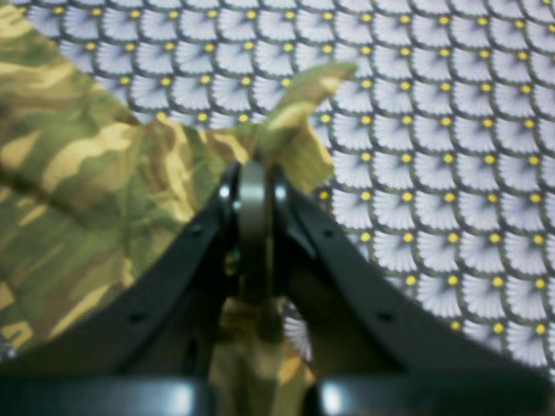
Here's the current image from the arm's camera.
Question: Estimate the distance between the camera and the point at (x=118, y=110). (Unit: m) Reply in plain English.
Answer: Measured from the camera, the point at (x=118, y=110) is 0.211 m away.

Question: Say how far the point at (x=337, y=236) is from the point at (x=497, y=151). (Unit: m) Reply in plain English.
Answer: As the crow flies, the point at (x=337, y=236) to the point at (x=497, y=151) is 0.200 m.

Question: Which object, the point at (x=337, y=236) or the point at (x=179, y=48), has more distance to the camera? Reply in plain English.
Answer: Checking the point at (x=337, y=236) against the point at (x=179, y=48), the farther from the camera turns out to be the point at (x=179, y=48).

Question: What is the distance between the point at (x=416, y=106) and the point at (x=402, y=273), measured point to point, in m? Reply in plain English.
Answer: Measured point to point, the point at (x=416, y=106) and the point at (x=402, y=273) are 0.116 m apart.

